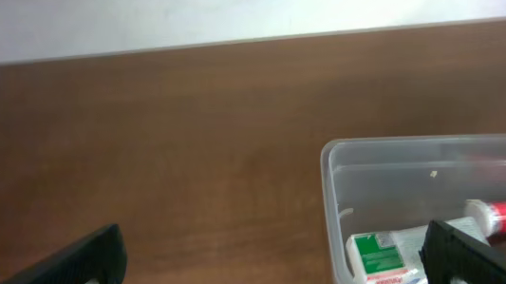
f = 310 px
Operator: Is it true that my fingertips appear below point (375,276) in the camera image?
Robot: No
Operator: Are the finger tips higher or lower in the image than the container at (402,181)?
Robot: Lower
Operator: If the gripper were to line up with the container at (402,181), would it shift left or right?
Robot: Right
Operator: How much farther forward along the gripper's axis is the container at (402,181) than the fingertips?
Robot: 18.3 cm
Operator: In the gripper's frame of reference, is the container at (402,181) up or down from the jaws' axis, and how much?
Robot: 11.0 cm down
